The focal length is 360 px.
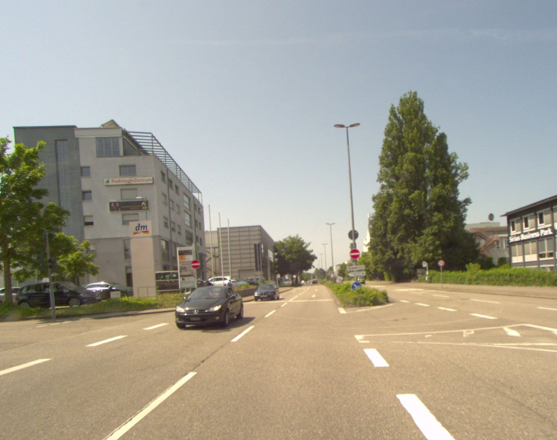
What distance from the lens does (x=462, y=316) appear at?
12969mm

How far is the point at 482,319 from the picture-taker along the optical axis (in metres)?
12.1

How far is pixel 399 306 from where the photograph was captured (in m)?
18.6

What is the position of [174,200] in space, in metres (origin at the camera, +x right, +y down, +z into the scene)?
(-14.02, -2.26, 51.94)

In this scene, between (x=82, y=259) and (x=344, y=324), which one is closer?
(x=344, y=324)

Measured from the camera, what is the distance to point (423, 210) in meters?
55.4

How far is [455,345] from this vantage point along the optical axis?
782cm

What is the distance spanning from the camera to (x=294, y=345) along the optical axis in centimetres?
856

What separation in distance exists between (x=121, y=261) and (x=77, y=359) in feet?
125

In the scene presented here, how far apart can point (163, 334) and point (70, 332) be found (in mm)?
4342

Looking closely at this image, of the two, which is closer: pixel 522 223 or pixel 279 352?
pixel 279 352

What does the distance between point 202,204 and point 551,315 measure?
63948 millimetres

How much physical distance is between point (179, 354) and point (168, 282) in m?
20.1

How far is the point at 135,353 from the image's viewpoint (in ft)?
27.4

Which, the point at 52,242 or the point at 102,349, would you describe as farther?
the point at 52,242

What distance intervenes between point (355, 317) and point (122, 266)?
3629 centimetres

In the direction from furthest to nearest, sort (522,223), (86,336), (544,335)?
(522,223) > (86,336) > (544,335)

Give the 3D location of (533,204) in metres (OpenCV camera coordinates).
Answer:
(34.21, -2.09, 46.18)

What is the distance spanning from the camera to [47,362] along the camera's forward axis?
7.73m

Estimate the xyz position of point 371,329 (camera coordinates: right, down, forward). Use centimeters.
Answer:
(298, 345, 1073)

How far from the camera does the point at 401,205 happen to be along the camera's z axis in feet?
191

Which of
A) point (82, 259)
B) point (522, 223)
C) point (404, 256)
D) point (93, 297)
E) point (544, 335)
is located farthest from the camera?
point (404, 256)

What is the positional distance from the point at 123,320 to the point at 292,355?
1172 cm
